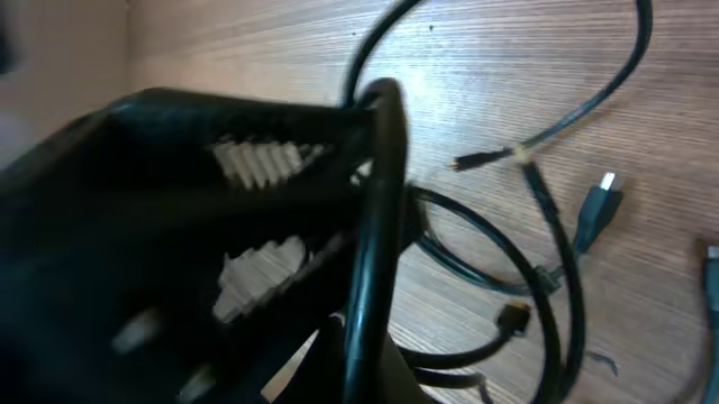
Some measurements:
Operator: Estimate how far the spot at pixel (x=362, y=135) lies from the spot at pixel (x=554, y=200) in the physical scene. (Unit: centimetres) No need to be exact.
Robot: roughly 18 centimetres
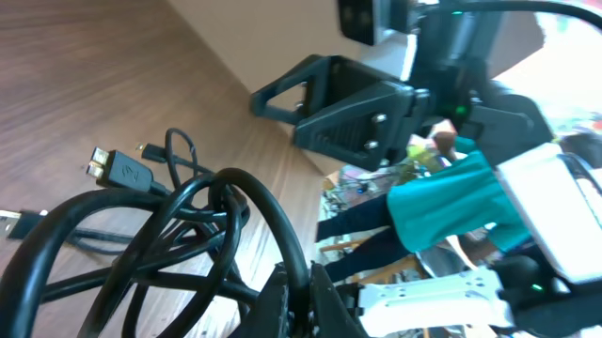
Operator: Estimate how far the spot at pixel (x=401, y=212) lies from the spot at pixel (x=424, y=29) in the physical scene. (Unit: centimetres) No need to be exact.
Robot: roughly 116 centimetres
